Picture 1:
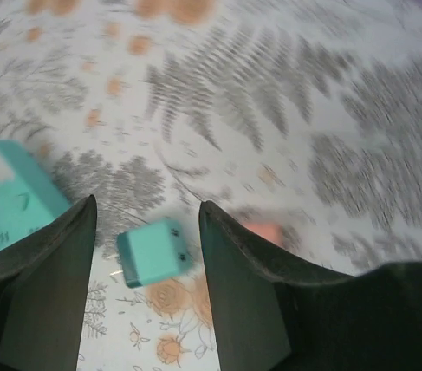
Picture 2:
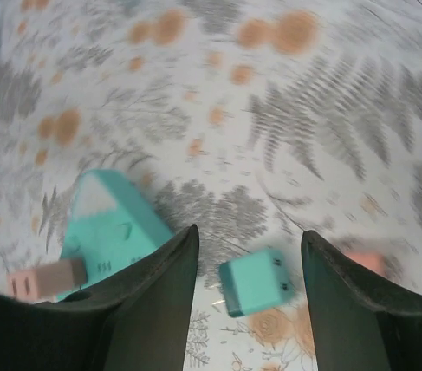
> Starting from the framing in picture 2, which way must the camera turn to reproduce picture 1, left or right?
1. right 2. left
1
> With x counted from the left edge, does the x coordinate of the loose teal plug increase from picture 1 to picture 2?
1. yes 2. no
1
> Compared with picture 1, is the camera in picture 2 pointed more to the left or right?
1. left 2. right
1
